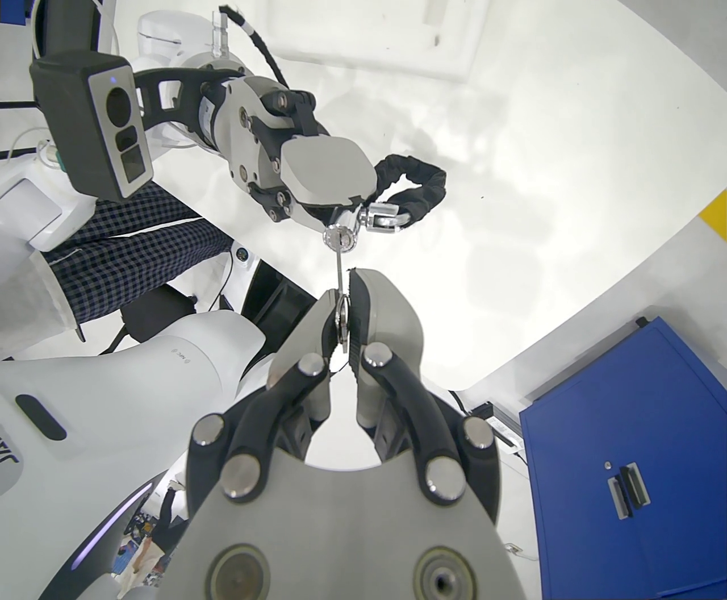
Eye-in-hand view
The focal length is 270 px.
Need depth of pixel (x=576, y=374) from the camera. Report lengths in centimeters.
101.7 centimeters
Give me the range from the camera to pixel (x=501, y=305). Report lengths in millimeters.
457 millimeters
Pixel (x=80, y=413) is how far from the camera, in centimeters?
29.5 centimeters
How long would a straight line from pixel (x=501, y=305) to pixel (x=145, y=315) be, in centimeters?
129.0 centimeters
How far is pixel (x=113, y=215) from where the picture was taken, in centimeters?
72.2 centimeters
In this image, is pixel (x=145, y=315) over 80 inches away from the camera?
No
